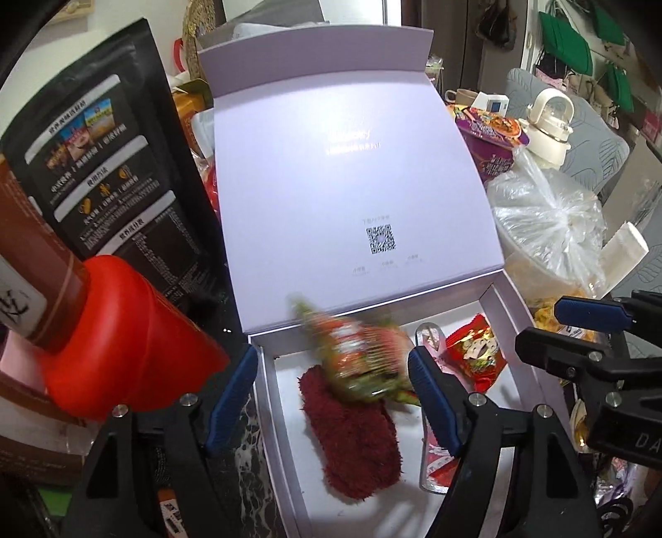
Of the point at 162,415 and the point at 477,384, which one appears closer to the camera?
the point at 162,415

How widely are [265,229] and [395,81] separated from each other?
0.641 ft

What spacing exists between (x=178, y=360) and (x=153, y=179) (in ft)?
0.398

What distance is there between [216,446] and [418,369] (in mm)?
84

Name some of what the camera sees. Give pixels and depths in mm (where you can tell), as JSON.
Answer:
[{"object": "grey leaf-patterned chair", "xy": [589, 136]}, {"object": "red-lidded jar", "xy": [123, 331], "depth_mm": 87}, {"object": "dark marbled tabletop", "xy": [248, 452], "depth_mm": 168}, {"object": "tall black printed pouch", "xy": [102, 164]}]

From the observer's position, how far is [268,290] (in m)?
0.173

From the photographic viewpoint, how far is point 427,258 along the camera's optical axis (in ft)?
0.596

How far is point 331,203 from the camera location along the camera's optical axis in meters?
0.181

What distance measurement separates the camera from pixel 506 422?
59 millimetres

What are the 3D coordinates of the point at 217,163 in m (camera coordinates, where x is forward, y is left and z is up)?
(0.180, 0.092, 0.086)

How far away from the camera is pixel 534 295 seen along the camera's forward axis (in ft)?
0.574

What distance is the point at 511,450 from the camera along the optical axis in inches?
5.53

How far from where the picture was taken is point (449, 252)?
0.601ft

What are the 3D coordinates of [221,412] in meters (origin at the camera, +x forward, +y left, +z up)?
(0.069, 0.036, -0.047)

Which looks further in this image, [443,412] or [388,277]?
[388,277]

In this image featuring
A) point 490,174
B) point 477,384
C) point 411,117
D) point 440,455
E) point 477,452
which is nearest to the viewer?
point 477,452

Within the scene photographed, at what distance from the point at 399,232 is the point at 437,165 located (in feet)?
0.240

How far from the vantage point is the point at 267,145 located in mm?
184
